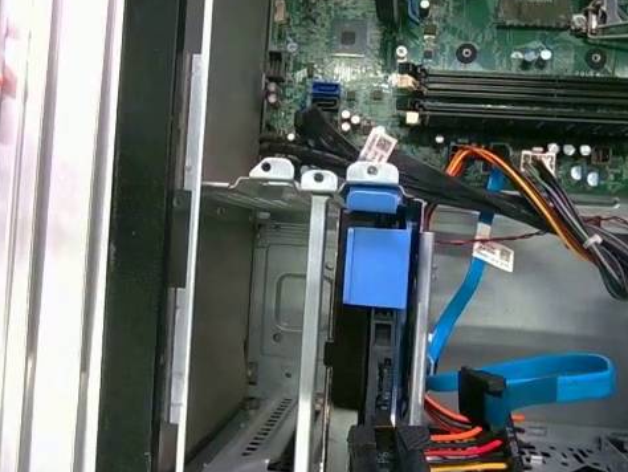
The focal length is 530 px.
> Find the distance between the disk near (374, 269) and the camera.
Approx. 6.9 inches.
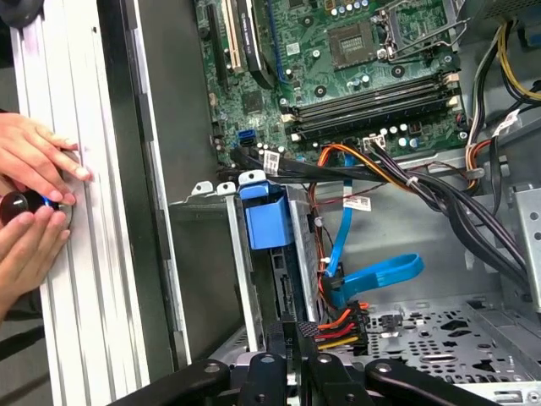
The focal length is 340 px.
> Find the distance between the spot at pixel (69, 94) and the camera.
Approx. 17.6 inches.
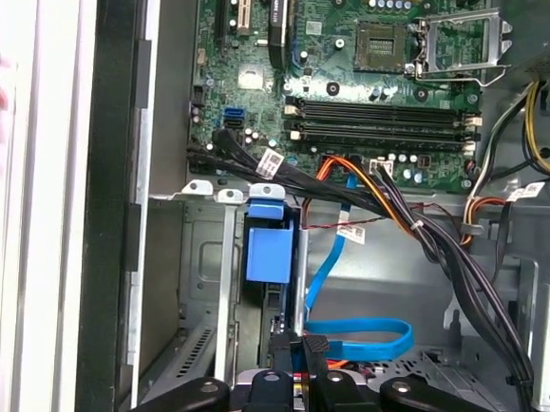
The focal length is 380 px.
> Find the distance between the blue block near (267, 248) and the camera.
Approx. 7.3 inches.
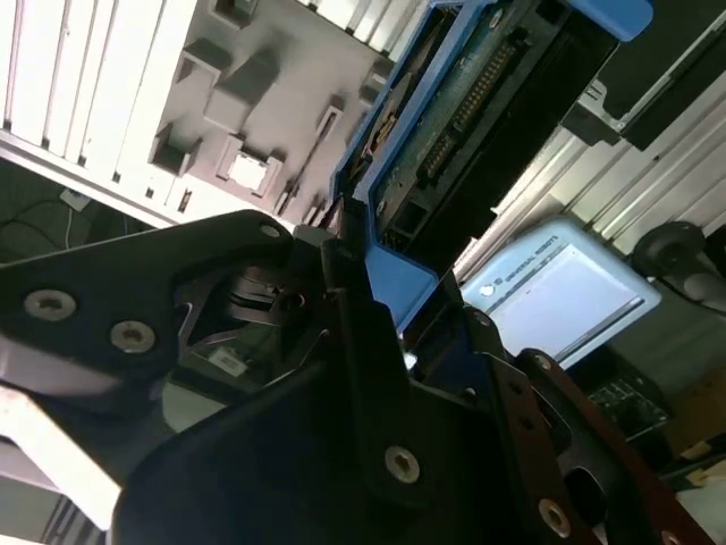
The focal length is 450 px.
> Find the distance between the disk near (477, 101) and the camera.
Approx. 4.7 inches.
